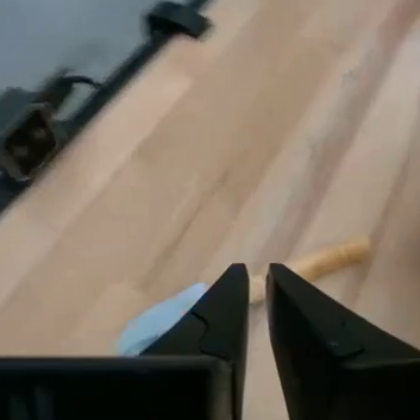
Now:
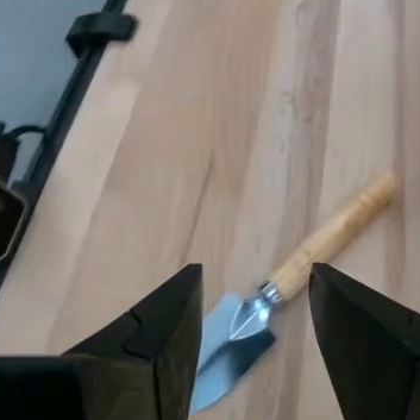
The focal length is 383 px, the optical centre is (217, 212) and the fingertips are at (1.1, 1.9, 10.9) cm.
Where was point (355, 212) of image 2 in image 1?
[328, 257]
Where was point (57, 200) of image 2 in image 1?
[86, 149]
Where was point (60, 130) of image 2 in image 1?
[110, 90]
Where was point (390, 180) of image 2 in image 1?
[366, 243]
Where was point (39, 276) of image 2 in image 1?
[48, 207]
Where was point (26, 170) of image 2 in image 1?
[70, 114]
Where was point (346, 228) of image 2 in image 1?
[314, 268]
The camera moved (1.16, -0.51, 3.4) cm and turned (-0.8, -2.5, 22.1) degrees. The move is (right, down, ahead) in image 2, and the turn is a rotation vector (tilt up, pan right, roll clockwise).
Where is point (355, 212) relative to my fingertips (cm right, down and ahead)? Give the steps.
Same point in image 1: (328, 257)
Lens distortion: small
Corrected for the turn = (328, 257) rotated by (0.8, 2.5, -22.1) degrees = (354, 203)
Shift in y = 203 − 212 = -9 px, too small to triangulate
Depth by eye ≈ 21.2 cm
Right of the camera = (x − centre x) × depth ÷ focal length = (355 − 217) × 21.2 ÷ 383 = 7.6 cm
Down from the camera = (y − centre y) × depth ÷ focal length = (212 − 212) × 21.2 ÷ 383 = 0.0 cm
From the fingertips = (right, down, depth) − fingertips = (7.6, 0.0, 21.2) − (1.1, 1.9, 10.9) = (6.5, -1.9, 10.3) cm
Between the fingers? no
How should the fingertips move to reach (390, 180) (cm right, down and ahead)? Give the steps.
Same point in image 1: (366, 243)
Lens distortion: small
Corrected for the turn = (366, 243) rotated by (0.8, 2.5, -22.1) degrees = (385, 176)
Shift in x = 385 − 390 = -5 px, too small to triangulate
Depth by eye ≈ 21.9 cm
Right of the camera = (x − centre x) × depth ÷ focal length = (390 − 217) × 21.9 ÷ 383 = 9.9 cm
Down from the camera = (y − centre y) × depth ÷ focal length = (180 − 212) × 21.9 ÷ 383 = -1.8 cm
From the fingertips = (right, down, depth) − fingertips = (9.9, -1.8, 21.9) − (1.1, 1.9, 10.9) = (8.8, -3.7, 11.0) cm
Between the fingers? no
